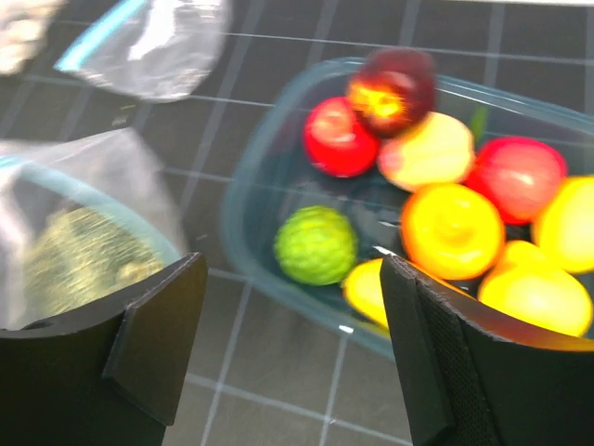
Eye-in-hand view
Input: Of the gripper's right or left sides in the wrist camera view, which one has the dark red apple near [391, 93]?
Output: right
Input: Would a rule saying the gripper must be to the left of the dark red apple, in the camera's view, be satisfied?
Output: yes
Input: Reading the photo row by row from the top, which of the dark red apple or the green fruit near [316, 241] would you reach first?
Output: the dark red apple
